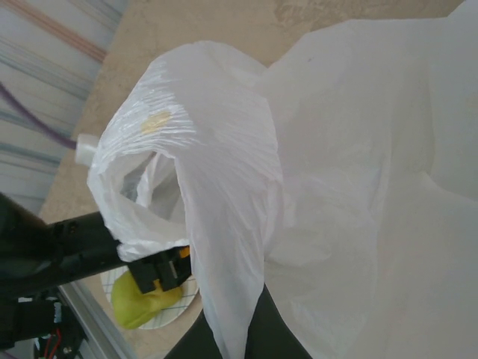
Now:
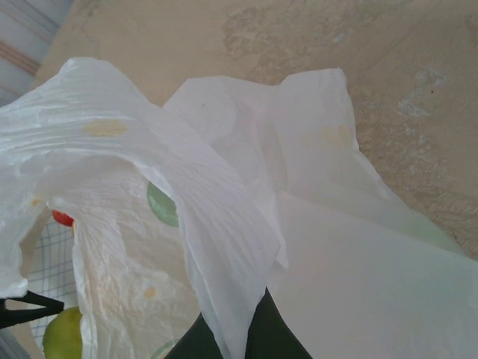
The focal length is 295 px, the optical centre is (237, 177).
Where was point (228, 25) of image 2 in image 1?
out of view
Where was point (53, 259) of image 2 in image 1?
hidden
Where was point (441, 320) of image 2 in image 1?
out of view
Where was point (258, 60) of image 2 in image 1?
[310, 28]
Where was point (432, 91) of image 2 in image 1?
out of view
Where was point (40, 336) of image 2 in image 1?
[110, 292]
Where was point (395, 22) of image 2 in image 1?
out of view
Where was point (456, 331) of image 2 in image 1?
out of view
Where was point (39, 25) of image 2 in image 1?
[106, 15]
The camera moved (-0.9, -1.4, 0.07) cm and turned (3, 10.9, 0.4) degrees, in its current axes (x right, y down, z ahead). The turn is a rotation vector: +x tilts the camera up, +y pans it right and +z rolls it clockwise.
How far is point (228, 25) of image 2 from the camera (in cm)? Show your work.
Same point in image 1: out of view, so can't triangulate
Depth by eye ≈ 43.4 cm
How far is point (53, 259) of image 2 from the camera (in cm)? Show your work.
Same point in image 1: hidden, so can't triangulate
Depth by eye ≈ 44.1 cm
